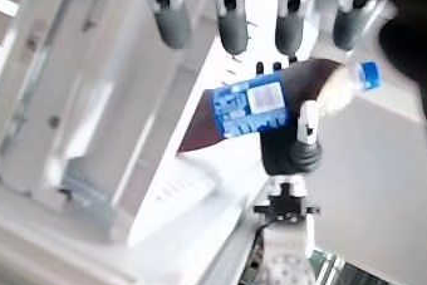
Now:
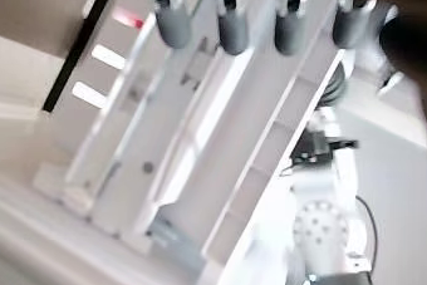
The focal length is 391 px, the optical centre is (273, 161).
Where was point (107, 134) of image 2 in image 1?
[6, 88]
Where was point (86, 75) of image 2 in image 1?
out of view
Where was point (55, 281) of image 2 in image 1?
out of view
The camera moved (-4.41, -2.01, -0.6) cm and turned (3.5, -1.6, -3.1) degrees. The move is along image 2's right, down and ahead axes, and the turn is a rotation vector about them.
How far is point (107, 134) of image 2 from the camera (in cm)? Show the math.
In image 1: (6, 88)
Lens distortion: small
With the camera's turn undone = (6, 88) rotated by (-3.5, 1.6, 3.1) degrees = (28, 100)
Disparity in x = 28 − 107 = -79 px
Pixels from centre = 28 − 273 = -245 px
Depth = (focal length × move right − pixels from centre × move ahead) / disparity = (391 × (-4.41) − (-245) × (-0.6)) / (-79) = (-1724.31 − 147) / (-79) = -1871.31 / (-79) = 23.7 cm
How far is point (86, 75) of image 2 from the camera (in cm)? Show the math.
In image 1: out of view, so can't triangulate
Estimated depth ≈ 27.7 cm
